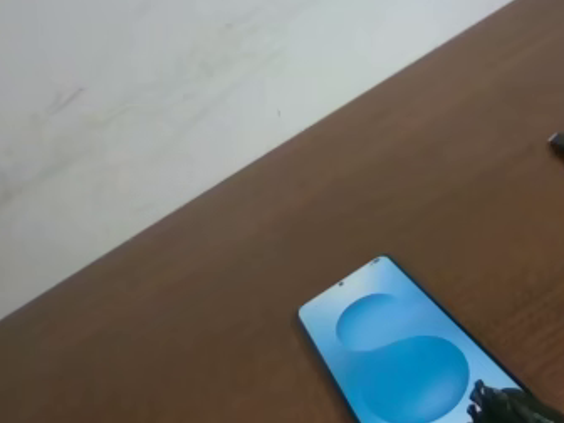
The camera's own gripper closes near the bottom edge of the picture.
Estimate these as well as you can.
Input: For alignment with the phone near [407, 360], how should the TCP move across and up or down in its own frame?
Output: 9.3 cm right and 12.6 cm down
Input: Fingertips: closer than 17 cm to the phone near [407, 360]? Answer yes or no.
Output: no
